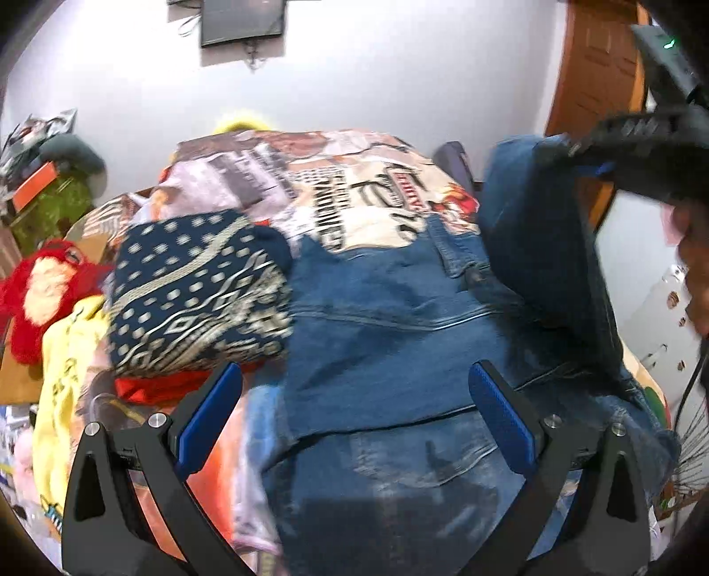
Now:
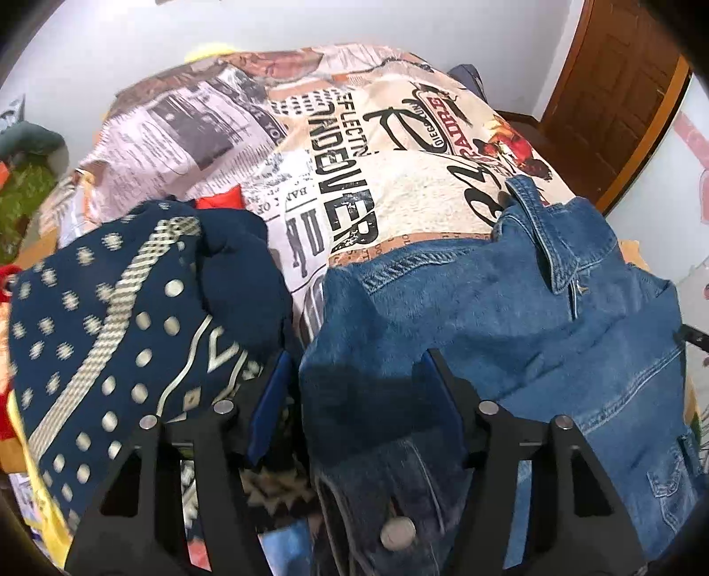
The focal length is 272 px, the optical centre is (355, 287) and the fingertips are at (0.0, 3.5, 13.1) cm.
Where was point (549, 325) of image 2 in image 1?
[445, 293]
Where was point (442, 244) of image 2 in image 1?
[376, 249]
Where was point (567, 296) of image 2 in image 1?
[463, 280]
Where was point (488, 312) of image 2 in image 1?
[397, 280]
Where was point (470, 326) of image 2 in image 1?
[384, 281]
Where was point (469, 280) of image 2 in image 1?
[387, 262]
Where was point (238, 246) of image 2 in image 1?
[273, 237]
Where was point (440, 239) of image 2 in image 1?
[377, 247]
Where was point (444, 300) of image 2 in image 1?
[370, 270]
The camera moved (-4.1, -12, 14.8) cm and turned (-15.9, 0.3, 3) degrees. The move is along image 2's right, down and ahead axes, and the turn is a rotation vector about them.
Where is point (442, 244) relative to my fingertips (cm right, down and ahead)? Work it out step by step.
Same point in image 1: (376, 249)
Lens distortion: small
Corrected for the turn = (376, 249) rotated by (15.9, -0.3, -3) degrees = (372, 166)
Shift in y = 166 − 244 = -78 px
Pixels from centre = 166 − 287 = -121 px
Depth = (focal length × move down − pixels from centre × move ahead) / shift = (272 × (-12) − (-121) × 14.8) / (-78) = (-3264 − (-1790.8)) / (-78) = -1473.2 / (-78) = 18.9 cm
Right of the camera ≈ 6.3 cm
Down from the camera ≈ -3.1 cm
From the fingertips = (right, down, depth) − fingertips = (6.3, -3.1, 18.9) − (0.0, 3.5, 13.1) = (6.3, -6.6, 5.8) cm
Between the fingers? no
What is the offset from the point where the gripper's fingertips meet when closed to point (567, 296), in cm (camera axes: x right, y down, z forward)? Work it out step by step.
Same point in image 1: (463, 280)
Lens distortion: too large to triangulate
Depth by eye ≈ 18.4 cm
Right of the camera ≈ 18.5 cm
Down from the camera ≈ 0.8 cm
From the fingertips = (right, down, depth) − fingertips = (18.5, 0.8, 18.4) − (0.0, 3.5, 13.1) = (18.5, -2.7, 5.3) cm
Between the fingers? no
